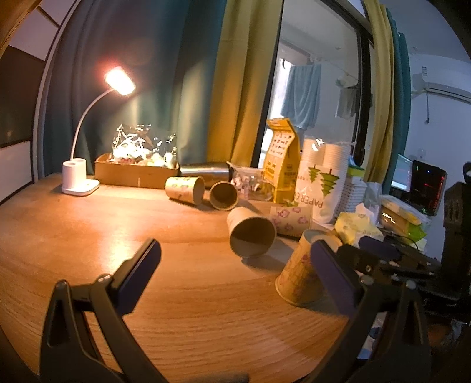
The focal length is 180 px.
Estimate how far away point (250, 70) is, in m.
0.50
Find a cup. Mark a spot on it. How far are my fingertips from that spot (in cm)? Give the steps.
Where the fingertips would meet: pixel (233, 238), depth ≈ 13.1 cm
Cup: pixel (252, 233), depth ≈ 29.2 cm
Ahead = object depth − fingertip depth = 29.2 − 13.1 = 16.1 cm
Right of the fingertips ≈ 3.1 cm
Down from the fingertips ≈ 3.4 cm
Total distance = √(ahead² + right² + down²) = √(16.1² + 3.1² + 3.4²) = 16.7 cm
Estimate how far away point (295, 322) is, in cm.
15.9
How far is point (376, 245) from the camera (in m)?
0.17
